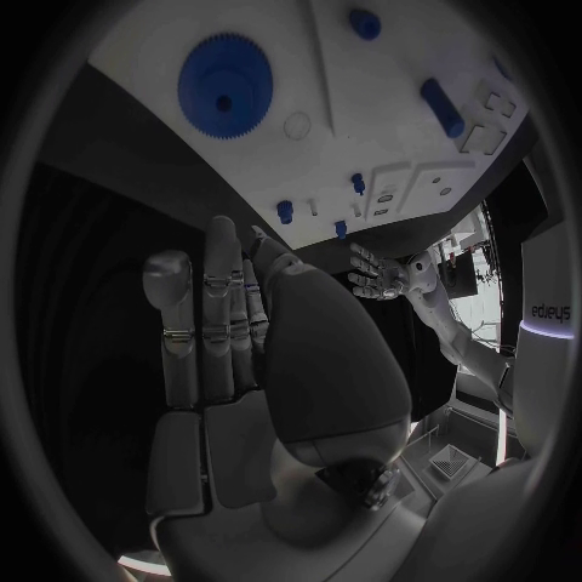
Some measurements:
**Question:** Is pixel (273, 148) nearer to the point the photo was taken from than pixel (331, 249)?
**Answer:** Yes

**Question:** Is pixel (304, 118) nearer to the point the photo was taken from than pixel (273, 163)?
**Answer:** Yes

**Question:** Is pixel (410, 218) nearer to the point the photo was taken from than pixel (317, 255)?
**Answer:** Yes

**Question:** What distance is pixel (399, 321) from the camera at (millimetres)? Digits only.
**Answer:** 1102

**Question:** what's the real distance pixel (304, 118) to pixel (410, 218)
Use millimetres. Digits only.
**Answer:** 307

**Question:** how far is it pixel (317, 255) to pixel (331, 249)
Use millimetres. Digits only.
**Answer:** 43

